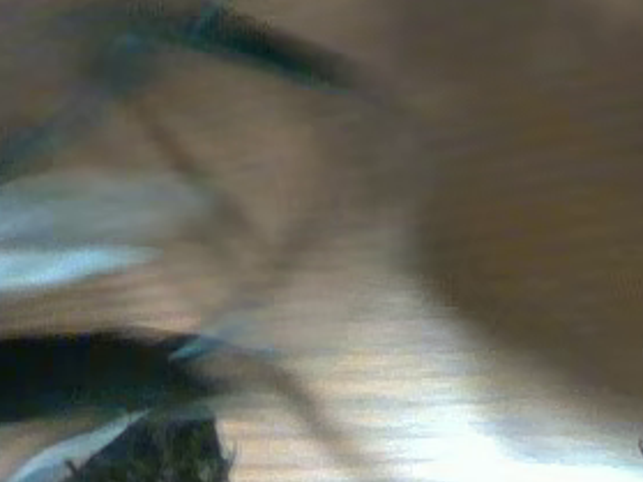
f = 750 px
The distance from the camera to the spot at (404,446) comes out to 0.142 meters.
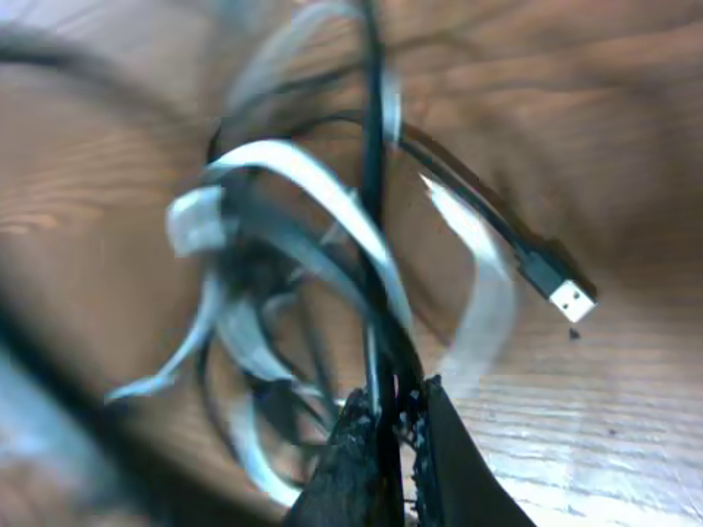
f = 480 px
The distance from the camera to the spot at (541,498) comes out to 0.175 meters.
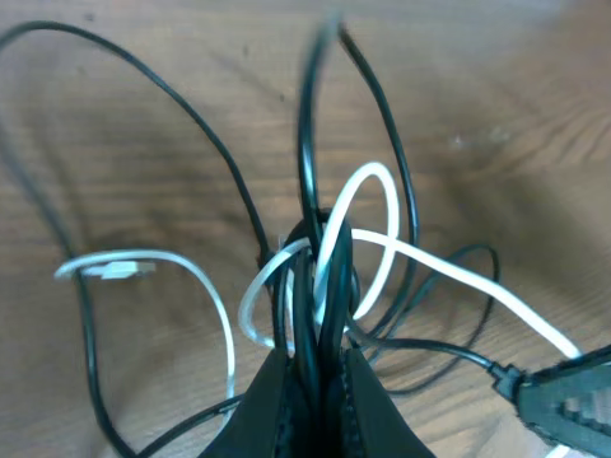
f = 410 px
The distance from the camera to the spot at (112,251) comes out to 0.247 meters.
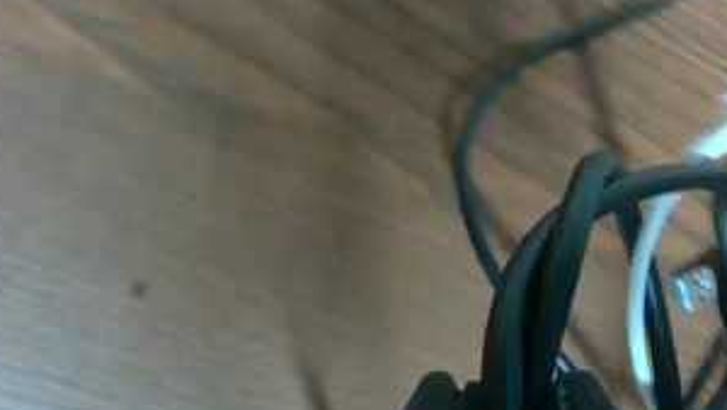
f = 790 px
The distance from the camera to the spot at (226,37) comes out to 0.234 meters.
